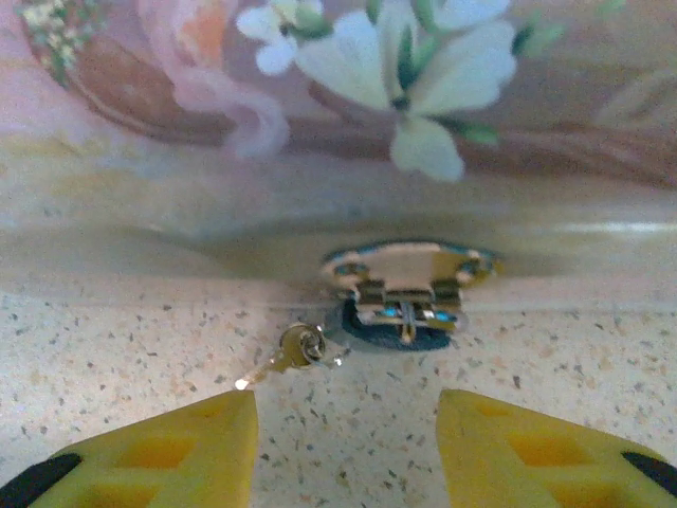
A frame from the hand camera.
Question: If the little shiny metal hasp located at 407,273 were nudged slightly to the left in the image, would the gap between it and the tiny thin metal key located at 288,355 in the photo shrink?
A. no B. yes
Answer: B. yes

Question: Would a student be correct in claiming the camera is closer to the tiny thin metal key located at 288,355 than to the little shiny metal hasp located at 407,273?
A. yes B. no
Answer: B. no

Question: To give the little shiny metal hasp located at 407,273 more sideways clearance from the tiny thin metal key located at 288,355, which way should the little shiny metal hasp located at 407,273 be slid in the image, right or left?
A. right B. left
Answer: A. right

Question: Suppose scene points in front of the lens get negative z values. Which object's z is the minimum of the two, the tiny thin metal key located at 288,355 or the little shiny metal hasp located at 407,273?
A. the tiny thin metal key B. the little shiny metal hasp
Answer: A. the tiny thin metal key

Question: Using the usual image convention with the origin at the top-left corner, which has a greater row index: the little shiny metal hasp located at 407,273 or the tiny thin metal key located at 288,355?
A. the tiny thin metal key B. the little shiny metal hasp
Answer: A. the tiny thin metal key

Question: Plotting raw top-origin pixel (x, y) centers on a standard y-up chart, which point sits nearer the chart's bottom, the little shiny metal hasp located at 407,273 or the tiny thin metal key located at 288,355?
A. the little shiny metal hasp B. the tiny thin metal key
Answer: A. the little shiny metal hasp

